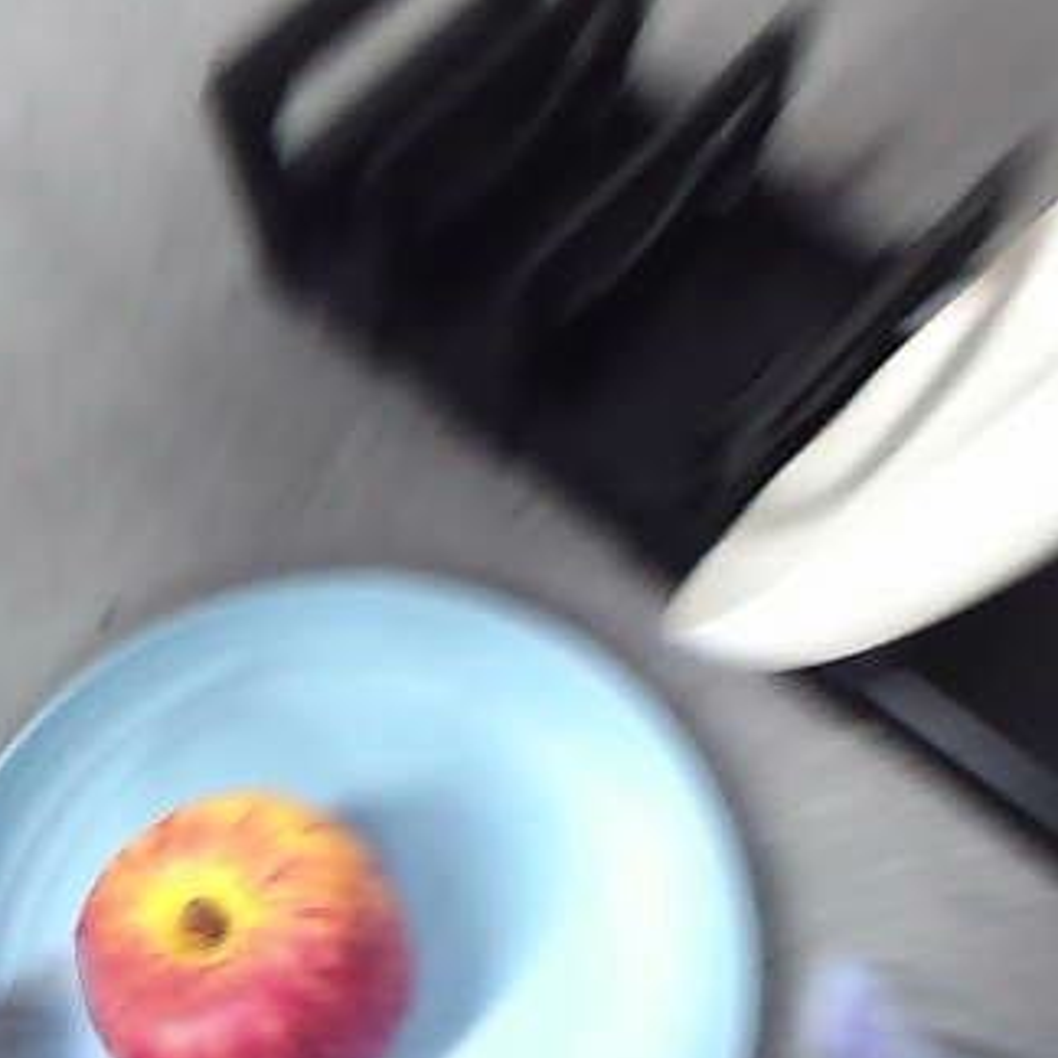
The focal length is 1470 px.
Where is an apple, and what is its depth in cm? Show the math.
Location: (243, 948)
Opposite edges: (99, 1033), (388, 888)
Apparent size = sqrt((388 - 99)**2 + (1033 - 888)**2) = 323 px
True size ~ 6.7 cm
Distance from the camera = focal length * true size / apparent size = 1470 * 6.7 / 323 = 30.5 cm
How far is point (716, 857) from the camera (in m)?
0.354
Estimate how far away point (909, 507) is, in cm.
23.8
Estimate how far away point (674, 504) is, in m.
0.383
